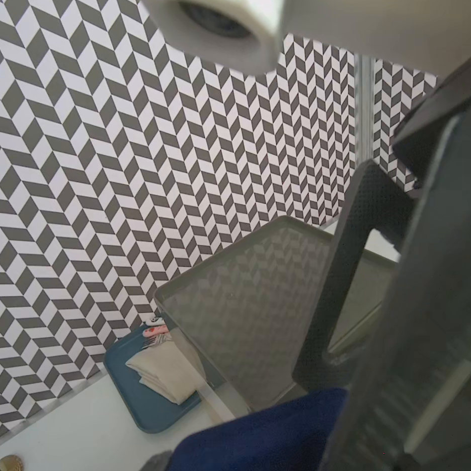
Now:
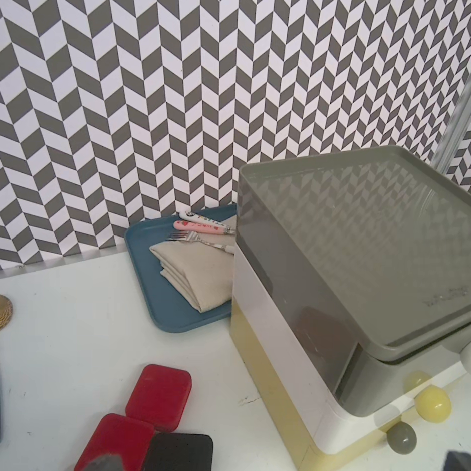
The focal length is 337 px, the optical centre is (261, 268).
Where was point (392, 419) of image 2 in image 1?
hidden
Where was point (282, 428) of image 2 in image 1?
out of view
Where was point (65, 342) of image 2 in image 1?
out of view
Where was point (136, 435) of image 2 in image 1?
out of view
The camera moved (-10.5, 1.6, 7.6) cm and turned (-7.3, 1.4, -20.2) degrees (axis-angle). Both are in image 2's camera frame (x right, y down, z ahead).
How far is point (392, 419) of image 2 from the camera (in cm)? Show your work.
Same point in image 1: hidden, so can't triangulate
Depth ≈ 31.9 cm
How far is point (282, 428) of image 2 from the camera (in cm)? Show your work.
Same point in image 1: out of view, so can't triangulate
Depth ≈ 35.1 cm
